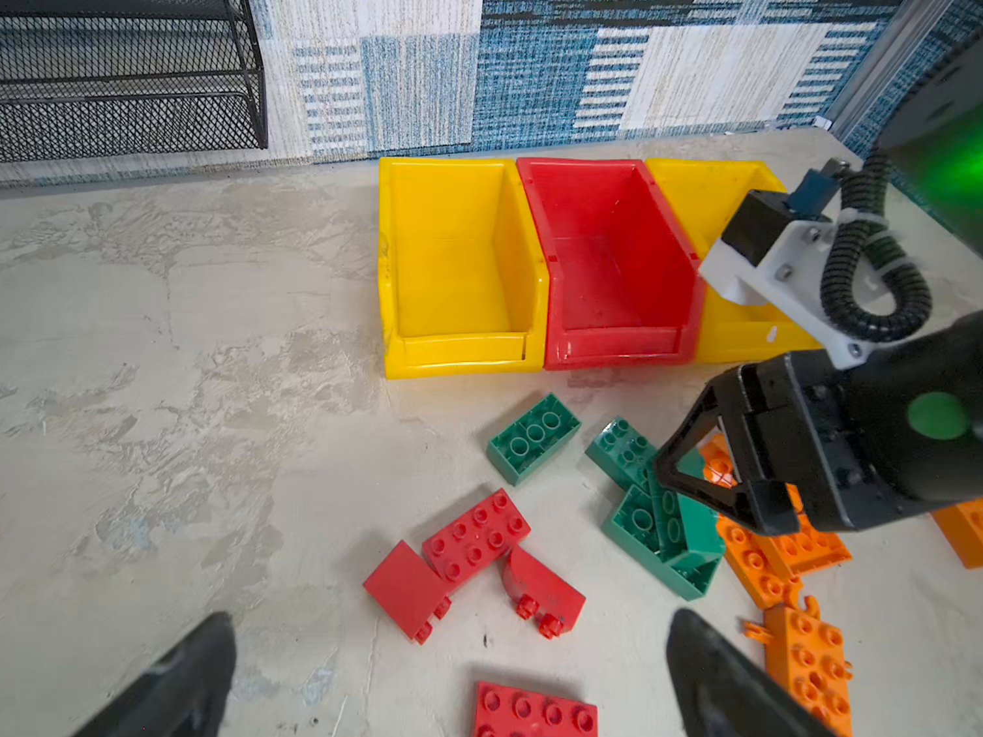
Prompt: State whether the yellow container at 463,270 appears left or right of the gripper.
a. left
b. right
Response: b

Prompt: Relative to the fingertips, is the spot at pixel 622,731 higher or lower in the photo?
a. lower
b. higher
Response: a

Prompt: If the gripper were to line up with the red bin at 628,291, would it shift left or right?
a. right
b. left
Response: a

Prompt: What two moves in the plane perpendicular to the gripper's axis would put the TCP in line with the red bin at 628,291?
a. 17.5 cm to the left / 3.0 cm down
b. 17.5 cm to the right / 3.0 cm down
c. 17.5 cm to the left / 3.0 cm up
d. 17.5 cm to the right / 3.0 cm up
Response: b

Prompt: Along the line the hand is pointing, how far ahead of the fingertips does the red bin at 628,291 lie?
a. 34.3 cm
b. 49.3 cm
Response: a

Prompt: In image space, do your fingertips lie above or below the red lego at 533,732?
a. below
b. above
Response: b

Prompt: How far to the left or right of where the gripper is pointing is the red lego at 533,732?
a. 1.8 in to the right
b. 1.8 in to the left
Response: a

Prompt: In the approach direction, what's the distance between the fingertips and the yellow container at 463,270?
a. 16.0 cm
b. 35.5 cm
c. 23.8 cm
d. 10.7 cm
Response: b

